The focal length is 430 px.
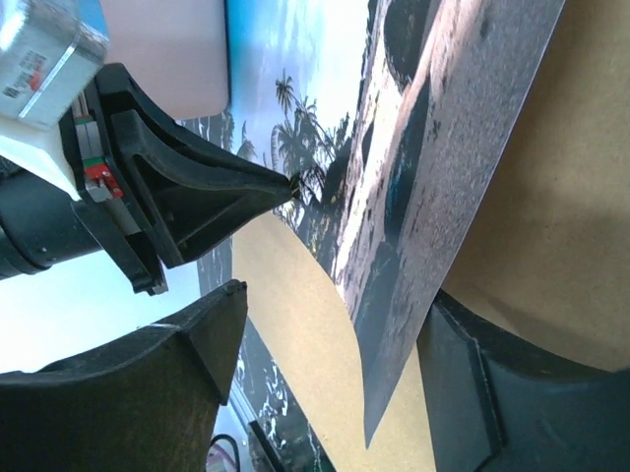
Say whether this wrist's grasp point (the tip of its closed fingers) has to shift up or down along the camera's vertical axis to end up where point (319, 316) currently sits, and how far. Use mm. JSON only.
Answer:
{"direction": "down", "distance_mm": 33}

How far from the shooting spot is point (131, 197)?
183mm

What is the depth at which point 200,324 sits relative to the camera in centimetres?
10.5

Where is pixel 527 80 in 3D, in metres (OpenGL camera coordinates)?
(0.058, 0.043, -0.112)

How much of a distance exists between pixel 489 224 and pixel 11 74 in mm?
153

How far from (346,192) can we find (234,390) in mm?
424

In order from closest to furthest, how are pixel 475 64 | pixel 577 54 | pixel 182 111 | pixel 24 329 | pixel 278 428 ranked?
pixel 577 54 < pixel 475 64 < pixel 182 111 < pixel 278 428 < pixel 24 329

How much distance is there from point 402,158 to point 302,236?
0.375ft

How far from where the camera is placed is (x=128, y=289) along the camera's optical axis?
0.580 meters

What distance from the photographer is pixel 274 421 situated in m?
0.430

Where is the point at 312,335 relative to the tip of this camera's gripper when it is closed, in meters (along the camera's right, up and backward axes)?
(-0.006, -0.049, -0.144)

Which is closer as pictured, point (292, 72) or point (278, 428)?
point (292, 72)

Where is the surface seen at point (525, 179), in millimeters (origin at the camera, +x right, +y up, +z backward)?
(65, 17, -127)

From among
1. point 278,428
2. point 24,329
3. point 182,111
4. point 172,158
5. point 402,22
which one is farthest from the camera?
point 24,329

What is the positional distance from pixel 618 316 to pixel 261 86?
244 mm

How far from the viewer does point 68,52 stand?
130 mm

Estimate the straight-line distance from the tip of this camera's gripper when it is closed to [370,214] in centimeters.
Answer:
6.2

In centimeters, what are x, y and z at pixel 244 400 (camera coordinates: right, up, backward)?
(-8.4, -19.8, -51.7)

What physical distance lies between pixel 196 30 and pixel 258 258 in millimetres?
176

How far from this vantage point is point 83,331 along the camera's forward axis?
0.574 meters

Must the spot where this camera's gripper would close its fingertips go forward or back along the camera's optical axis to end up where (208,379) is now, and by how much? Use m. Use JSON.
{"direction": "back", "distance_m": 0.038}

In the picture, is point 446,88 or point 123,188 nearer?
point 446,88

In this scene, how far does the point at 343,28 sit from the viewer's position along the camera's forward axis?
0.643 ft

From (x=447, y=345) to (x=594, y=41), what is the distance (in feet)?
0.280

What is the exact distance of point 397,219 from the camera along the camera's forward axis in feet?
0.597

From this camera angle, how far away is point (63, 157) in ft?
0.526

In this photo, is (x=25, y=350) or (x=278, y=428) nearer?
(x=278, y=428)
